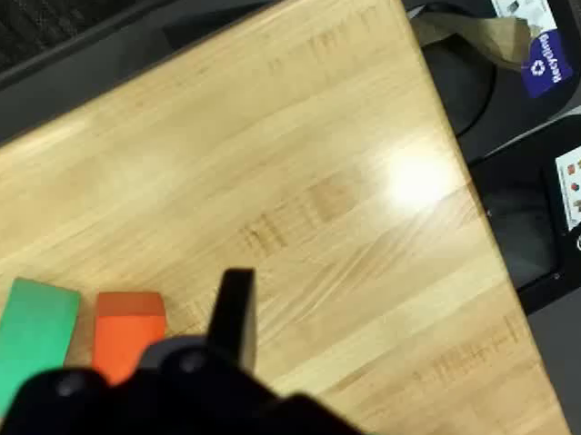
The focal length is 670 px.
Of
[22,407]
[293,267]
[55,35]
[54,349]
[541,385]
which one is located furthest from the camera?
[55,35]

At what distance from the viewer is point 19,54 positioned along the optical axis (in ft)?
4.198

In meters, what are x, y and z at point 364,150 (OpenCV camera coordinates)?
(0.046, -0.042, 0.413)

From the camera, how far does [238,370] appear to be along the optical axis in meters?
0.111

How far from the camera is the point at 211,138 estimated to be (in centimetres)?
38.7

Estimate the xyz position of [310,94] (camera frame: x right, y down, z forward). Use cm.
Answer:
(1.2, -7.3, 39.5)

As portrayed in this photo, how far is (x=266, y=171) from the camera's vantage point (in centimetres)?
40.1

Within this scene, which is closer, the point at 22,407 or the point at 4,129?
the point at 22,407

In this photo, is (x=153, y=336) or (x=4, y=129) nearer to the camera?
(x=153, y=336)

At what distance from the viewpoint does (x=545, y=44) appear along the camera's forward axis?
96.0 centimetres

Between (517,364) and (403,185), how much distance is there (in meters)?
0.172

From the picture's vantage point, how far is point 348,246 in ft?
1.401

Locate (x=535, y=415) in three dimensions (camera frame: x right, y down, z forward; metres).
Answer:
(0.188, 0.152, 0.503)

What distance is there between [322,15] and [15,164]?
18.9 centimetres

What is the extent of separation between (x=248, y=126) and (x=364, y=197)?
0.286 ft

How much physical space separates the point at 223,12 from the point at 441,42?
0.468 m

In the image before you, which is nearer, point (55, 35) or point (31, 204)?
point (31, 204)

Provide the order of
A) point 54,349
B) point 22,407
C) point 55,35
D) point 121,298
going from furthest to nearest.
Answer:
1. point 55,35
2. point 121,298
3. point 54,349
4. point 22,407

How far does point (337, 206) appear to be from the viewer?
418 mm

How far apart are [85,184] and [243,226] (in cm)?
9.3

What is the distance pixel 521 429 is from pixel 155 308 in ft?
0.994

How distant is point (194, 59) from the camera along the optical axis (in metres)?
0.374

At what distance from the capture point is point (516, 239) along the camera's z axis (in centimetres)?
109.7
